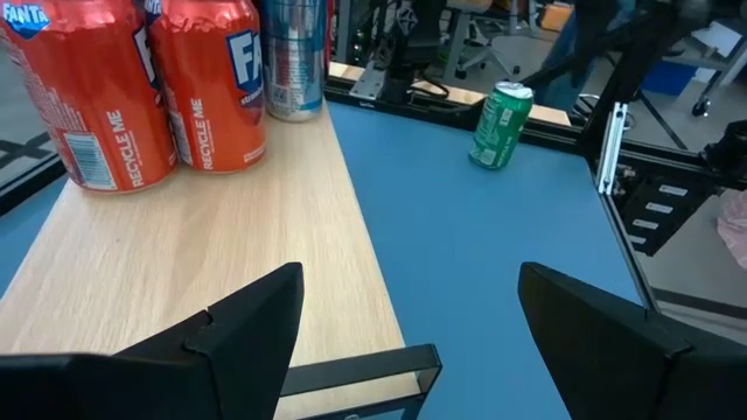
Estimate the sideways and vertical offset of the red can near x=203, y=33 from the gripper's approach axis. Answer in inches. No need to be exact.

Go 4 inches to the left and 3 inches up.

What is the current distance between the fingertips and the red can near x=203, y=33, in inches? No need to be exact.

8 inches, roughly.

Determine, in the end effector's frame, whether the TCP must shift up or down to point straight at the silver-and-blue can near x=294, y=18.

Move the gripper up.

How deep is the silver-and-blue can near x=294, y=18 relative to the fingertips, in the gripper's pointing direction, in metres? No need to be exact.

0.22 metres from the fingertips.

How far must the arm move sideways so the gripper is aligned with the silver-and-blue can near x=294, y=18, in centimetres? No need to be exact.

Probably 7 centimetres to the left.

